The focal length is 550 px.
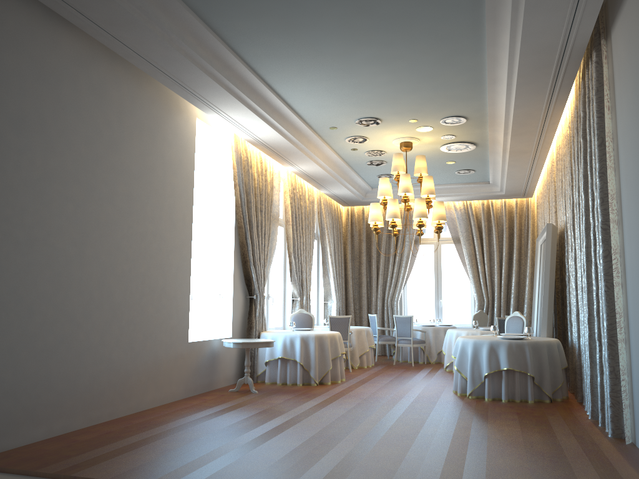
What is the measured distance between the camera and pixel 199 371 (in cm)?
811

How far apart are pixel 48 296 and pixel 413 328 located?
9114 millimetres

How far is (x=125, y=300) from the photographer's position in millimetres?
6516

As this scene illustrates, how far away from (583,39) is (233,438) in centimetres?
539

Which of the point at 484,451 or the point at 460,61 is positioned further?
the point at 460,61

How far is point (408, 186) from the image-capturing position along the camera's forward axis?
9.53 metres

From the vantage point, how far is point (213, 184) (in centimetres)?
957

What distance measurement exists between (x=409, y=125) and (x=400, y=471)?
6.25 m

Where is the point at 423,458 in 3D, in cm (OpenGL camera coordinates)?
(89, -187, -472)

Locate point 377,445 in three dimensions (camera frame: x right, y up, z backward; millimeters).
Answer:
(543, -1919, -5150)

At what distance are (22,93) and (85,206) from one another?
1.29 m

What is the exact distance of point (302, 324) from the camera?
10923 mm

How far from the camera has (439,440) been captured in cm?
539

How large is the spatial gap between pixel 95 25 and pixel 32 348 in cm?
321

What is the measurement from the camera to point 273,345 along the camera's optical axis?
8406 millimetres

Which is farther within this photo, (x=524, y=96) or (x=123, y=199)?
(x=524, y=96)

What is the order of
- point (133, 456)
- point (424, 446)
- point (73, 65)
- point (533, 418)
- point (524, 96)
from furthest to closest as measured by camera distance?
point (524, 96)
point (533, 418)
point (73, 65)
point (424, 446)
point (133, 456)

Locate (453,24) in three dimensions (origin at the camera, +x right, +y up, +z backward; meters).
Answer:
(1.45, 2.32, -5.96)

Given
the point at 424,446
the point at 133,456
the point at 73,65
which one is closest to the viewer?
the point at 133,456

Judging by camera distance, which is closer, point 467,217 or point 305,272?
point 305,272

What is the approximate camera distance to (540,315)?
32.5 feet

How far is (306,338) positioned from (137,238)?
3.52 meters

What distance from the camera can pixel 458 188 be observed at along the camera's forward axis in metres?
13.8
